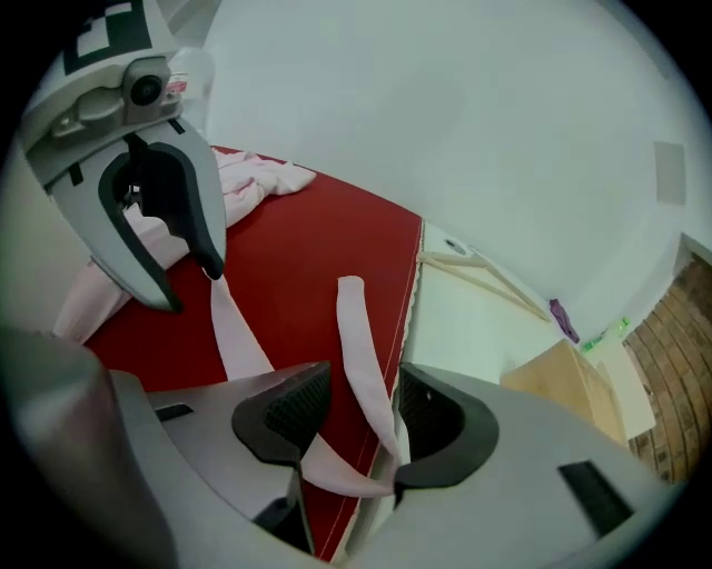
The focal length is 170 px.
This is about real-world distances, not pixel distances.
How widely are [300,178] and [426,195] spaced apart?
1.192ft

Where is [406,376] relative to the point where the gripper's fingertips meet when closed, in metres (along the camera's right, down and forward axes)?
(0.031, -0.002, -0.023)

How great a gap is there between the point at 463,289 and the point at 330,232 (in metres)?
0.23

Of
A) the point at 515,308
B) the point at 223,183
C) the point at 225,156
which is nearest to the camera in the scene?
the point at 223,183

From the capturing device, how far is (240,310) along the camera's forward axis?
0.11m

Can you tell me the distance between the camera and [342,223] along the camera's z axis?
27.2 cm

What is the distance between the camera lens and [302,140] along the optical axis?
48.2 centimetres

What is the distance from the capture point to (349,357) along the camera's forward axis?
0.385ft

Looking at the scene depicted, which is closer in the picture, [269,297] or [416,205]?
[269,297]

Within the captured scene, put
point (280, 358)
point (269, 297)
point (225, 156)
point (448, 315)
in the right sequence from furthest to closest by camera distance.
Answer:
point (225, 156) → point (448, 315) → point (269, 297) → point (280, 358)

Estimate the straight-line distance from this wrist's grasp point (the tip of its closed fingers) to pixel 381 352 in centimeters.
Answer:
3.2

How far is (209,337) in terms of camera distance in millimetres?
91

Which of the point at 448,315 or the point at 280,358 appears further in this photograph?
the point at 448,315

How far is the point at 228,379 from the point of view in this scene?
80 millimetres

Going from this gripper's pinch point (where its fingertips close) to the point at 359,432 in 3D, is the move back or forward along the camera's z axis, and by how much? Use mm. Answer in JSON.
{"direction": "back", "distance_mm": 23}

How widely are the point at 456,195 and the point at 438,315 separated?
17.11 inches

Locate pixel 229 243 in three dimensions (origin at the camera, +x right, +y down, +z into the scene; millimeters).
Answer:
(-147, -43, 156)

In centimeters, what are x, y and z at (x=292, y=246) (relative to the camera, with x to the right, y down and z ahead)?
(-8.4, -4.3, 18.9)

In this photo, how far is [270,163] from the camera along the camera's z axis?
1.416 feet

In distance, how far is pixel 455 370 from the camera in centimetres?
13.8

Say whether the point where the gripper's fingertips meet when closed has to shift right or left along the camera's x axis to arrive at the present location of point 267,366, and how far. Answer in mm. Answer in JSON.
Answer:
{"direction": "left", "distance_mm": 57}

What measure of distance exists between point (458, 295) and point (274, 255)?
0.25 meters

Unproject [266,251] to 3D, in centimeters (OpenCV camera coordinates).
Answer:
(-10.6, -3.4, 16.8)

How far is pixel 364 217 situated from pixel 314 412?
323 mm

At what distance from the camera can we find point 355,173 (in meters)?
0.50

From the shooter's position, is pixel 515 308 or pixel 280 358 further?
pixel 515 308

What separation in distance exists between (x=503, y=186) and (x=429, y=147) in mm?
244
